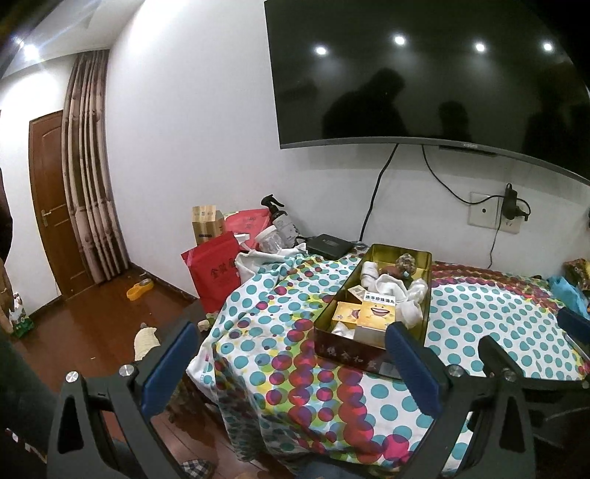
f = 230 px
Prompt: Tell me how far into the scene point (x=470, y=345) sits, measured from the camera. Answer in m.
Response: 0.262 m

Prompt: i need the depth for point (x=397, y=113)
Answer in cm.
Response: 37.6 cm

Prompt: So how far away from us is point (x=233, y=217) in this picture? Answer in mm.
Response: 761 mm

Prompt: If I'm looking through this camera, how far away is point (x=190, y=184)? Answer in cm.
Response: 97.0 cm

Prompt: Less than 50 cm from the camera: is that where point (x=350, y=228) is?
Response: No

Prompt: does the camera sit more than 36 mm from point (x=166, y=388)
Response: Yes

